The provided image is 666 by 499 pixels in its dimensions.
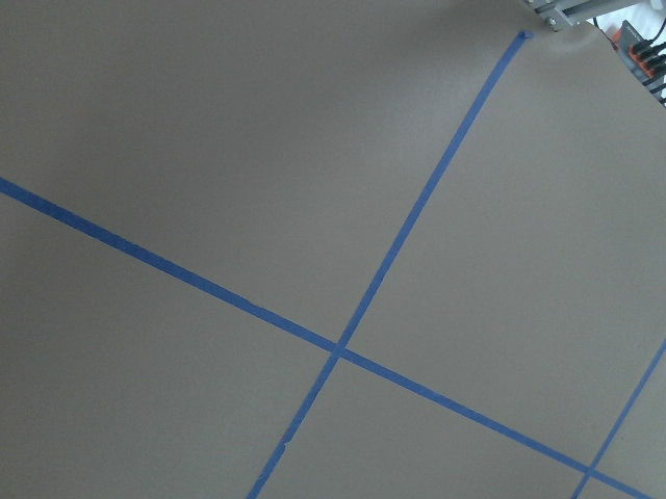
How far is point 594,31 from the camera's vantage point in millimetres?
483

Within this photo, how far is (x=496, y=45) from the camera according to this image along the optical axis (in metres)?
0.453

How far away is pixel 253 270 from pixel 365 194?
4.81 inches

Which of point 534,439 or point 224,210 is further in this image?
point 534,439

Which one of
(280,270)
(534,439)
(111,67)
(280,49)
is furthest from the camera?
(534,439)

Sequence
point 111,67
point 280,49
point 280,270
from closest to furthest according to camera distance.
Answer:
point 111,67
point 280,49
point 280,270

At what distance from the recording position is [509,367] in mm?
532

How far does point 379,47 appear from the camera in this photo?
0.419m

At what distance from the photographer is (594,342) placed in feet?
1.856

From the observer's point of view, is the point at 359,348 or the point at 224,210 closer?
the point at 224,210

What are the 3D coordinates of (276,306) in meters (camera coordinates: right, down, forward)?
(-0.051, 0.048, 0.434)

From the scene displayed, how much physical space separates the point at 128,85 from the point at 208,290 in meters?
0.172

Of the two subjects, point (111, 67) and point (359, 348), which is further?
point (359, 348)

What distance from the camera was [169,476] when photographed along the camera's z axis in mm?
431

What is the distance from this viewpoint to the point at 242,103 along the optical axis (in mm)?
393

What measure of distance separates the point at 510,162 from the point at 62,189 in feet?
1.314

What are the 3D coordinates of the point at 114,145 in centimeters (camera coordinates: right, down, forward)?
(-16.7, -8.2, 36.9)

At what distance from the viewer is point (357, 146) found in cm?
43.0

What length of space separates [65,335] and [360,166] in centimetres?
28.1

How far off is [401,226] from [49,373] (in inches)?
12.72

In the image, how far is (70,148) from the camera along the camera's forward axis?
36.0cm

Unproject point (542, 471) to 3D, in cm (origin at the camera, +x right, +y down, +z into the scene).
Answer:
(25.0, 26.3, 57.8)

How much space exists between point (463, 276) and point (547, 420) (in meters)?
0.223
